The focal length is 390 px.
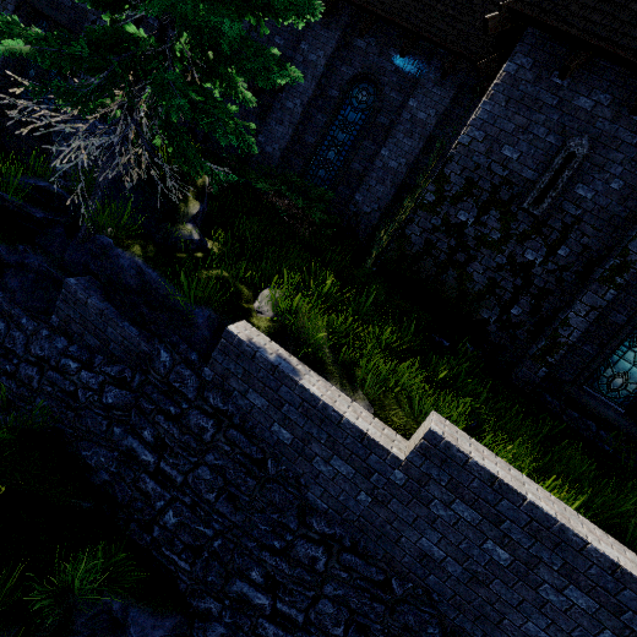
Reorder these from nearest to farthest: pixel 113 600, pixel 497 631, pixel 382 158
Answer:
pixel 497 631 → pixel 113 600 → pixel 382 158

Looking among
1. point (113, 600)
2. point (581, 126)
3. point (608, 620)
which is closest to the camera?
point (608, 620)

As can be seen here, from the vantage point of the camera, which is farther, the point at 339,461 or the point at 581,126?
the point at 581,126

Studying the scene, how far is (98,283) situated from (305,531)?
17.7 feet

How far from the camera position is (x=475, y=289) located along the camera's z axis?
8.69 meters

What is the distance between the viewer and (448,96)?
34.6 feet

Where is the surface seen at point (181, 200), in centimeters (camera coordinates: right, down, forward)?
(-285, -248, 805)

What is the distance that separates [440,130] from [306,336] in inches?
315

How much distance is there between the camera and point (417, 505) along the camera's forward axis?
5.19 metres

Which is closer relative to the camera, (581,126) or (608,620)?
(608,620)

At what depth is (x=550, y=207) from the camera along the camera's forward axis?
7.90 metres

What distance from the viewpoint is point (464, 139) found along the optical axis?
8157 millimetres

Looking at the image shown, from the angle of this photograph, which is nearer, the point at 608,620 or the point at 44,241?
the point at 608,620

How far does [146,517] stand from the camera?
6.29 m

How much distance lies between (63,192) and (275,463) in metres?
7.28

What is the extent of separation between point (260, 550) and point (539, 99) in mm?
9507

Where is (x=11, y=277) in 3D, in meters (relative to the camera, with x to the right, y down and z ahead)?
(-5.88, -0.80, 7.44)

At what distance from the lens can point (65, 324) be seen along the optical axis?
6.78 metres

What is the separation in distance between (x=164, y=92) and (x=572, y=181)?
7591 millimetres

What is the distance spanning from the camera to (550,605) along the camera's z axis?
4853 mm

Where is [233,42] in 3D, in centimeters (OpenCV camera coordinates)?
(-114, -368, 504)

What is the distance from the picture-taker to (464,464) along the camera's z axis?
4.86 metres

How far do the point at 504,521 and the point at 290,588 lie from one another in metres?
3.20
